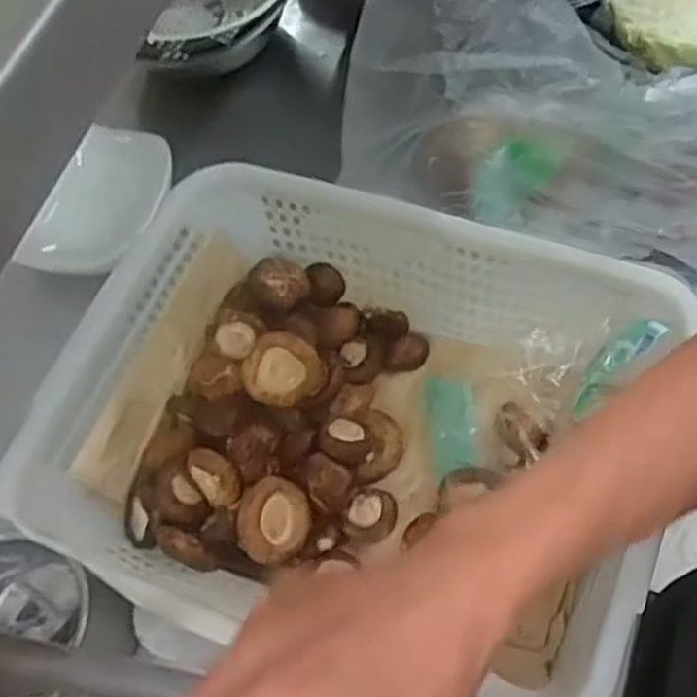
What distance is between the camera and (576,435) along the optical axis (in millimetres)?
319

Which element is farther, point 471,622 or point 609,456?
point 609,456

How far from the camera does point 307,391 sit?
55.7 cm

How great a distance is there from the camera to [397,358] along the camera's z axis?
61.0 cm

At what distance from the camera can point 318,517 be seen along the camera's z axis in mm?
548

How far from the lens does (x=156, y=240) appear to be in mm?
596

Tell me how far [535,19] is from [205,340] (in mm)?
327

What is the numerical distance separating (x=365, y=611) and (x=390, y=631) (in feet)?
0.036

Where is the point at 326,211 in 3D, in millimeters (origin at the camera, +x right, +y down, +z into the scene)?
(-12, -99, 583)

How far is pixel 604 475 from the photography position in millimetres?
291

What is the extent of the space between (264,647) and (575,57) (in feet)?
1.470

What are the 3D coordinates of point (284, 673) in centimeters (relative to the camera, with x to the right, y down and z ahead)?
(-2.0, 10.8, 25.4)

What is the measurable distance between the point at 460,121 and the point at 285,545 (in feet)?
1.041

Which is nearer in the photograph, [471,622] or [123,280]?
[471,622]

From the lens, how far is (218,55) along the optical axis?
751mm

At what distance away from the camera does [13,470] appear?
1.682 ft

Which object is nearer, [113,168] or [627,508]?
[627,508]

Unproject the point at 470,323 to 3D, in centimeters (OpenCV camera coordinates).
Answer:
(9.7, -1.9, 59.3)

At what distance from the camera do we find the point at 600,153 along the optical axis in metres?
0.556

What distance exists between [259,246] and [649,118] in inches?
12.64

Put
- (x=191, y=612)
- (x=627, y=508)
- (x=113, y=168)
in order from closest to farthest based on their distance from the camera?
(x=627, y=508), (x=191, y=612), (x=113, y=168)

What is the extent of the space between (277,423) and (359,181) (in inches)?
7.89

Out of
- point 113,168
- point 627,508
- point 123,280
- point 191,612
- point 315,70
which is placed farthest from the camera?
point 315,70
